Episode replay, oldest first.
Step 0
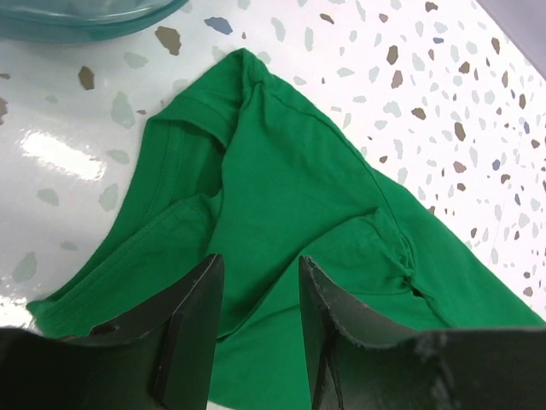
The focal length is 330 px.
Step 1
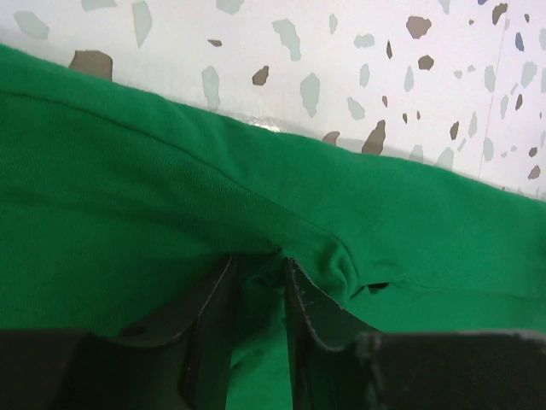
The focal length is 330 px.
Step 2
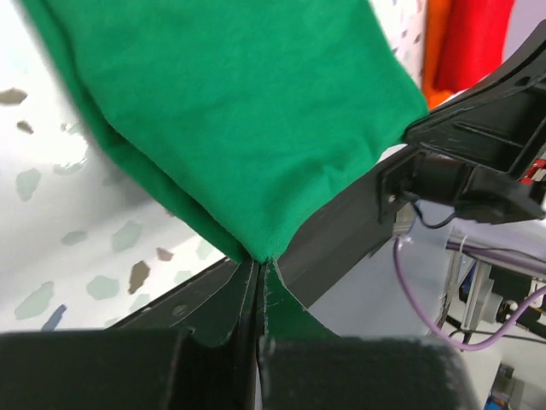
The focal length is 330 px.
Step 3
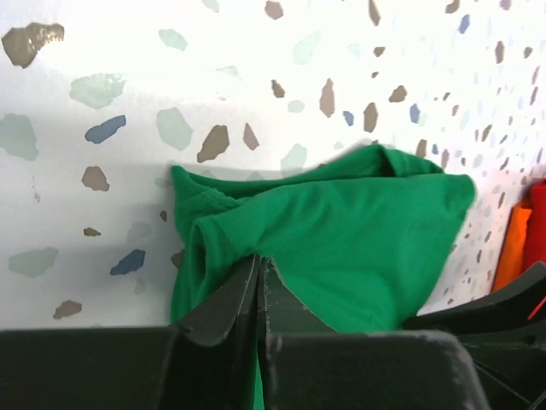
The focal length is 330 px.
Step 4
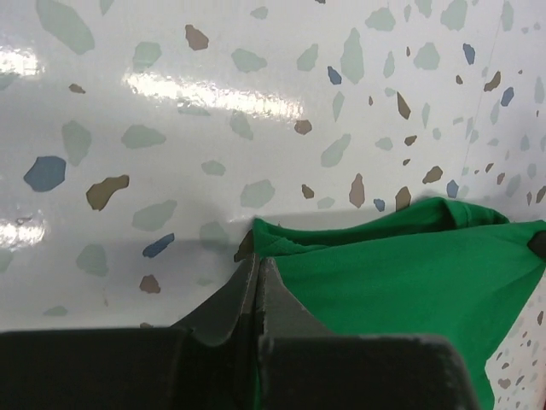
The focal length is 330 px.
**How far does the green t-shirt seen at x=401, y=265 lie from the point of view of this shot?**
7.8 inches

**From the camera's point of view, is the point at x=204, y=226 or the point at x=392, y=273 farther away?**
The point at x=392, y=273

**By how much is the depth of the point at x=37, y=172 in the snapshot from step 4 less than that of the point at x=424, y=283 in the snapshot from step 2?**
21.8 inches

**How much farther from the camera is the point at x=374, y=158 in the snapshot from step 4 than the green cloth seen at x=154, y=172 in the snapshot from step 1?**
3.2 inches

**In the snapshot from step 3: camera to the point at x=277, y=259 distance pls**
6.6 inches

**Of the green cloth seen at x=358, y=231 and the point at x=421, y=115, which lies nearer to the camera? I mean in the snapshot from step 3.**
The green cloth seen at x=358, y=231

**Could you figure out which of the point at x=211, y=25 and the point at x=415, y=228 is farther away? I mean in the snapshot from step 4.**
The point at x=415, y=228

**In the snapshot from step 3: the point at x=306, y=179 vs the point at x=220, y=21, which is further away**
The point at x=306, y=179

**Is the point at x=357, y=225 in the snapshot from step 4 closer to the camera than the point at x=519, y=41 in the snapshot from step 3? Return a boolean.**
True

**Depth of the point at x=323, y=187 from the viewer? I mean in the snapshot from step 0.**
10.4 inches

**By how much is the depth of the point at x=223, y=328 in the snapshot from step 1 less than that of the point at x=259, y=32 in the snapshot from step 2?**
3.8 inches

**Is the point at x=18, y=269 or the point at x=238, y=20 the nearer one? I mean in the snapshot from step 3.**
The point at x=18, y=269

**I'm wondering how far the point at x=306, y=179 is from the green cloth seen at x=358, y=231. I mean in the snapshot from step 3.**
1.6 inches

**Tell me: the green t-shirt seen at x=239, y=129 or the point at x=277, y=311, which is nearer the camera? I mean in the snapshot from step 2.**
The point at x=277, y=311

